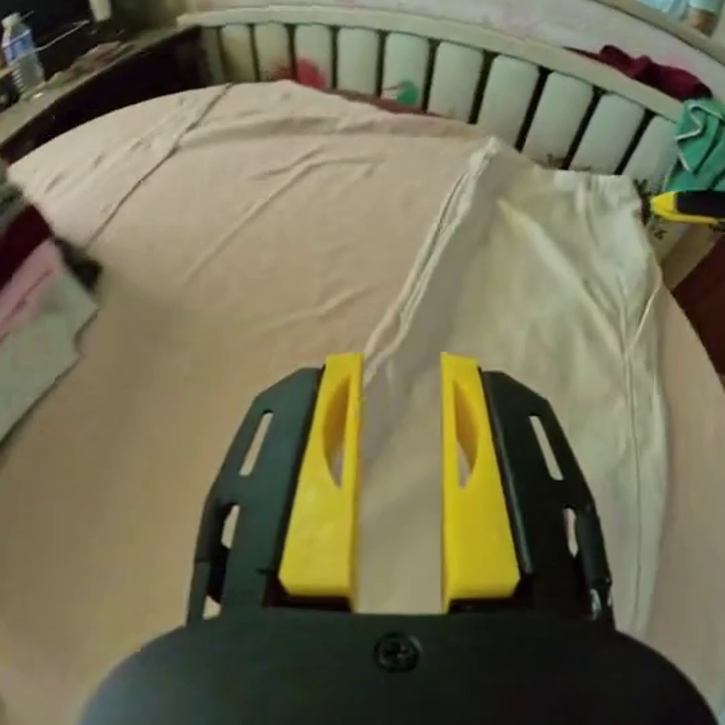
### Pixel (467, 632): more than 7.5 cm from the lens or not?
no

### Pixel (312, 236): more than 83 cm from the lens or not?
no

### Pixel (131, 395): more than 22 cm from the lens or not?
yes

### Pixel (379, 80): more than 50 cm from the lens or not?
yes

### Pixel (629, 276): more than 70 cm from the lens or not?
no

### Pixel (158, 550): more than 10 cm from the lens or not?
yes

